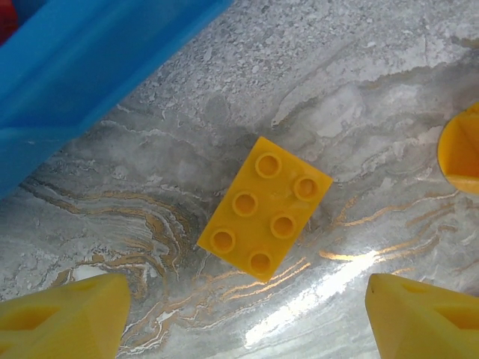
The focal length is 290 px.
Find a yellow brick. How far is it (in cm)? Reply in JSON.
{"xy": [264, 208], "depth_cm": 10.8}
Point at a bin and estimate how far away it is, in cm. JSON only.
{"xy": [90, 60], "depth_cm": 7.7}
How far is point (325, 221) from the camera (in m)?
0.129
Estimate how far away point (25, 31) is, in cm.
6.7
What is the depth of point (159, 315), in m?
0.136
